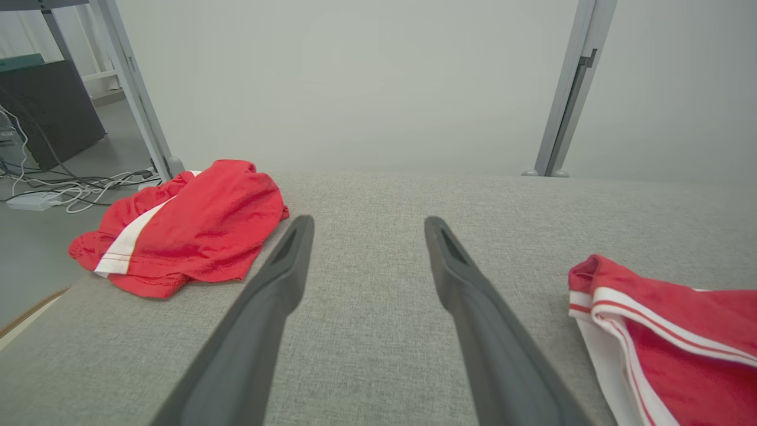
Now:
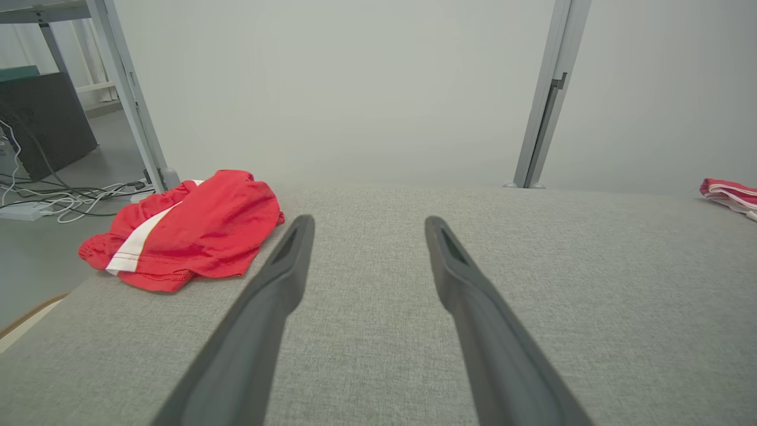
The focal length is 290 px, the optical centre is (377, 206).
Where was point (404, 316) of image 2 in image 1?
[425, 330]
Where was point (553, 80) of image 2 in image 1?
[581, 58]
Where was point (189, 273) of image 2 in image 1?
[183, 277]
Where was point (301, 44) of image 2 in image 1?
[306, 22]
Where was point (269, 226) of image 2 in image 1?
[272, 222]
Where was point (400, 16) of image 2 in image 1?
out of view
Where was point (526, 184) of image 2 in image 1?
[548, 172]
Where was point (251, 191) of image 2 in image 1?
[251, 184]
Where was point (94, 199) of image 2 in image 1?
[102, 188]
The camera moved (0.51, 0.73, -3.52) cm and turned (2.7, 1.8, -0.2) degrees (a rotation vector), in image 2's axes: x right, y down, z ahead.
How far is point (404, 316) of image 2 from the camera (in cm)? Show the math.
Match in image 1: (425, 330)
Lens distortion: small
Without the rotation = (425, 330) rotated by (-2.7, -1.8, 0.2) degrees = (416, 346)
Shift in y = 346 - 316 = 30 px
Pixels from centre = 346 - 206 = 140 px
Depth = (focal length * move down - pixels from centre * move ahead) / shift = (290 * 0.73 - 140 * (-3.52)) / 30 = (211.7 - (-492.8)) / 30 = 704.5 / 30 = 23.5 cm
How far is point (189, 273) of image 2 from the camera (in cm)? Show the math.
Match in image 1: (183, 277)
Lens distortion: small
Without the rotation = (183, 277) rotated by (-2.7, -1.8, 0.2) degrees = (167, 293)
Shift in x = 167 - 189 = -22 px
Pixels from centre = 167 - 377 = -210 px
Depth = (focal length * move right - pixels from centre * move ahead) / shift = (290 * 0.51 - (-210) * (-3.52)) / (-22) = (147.9 - 739.2) / (-22) = -591.3 / (-22) = 26.9 cm
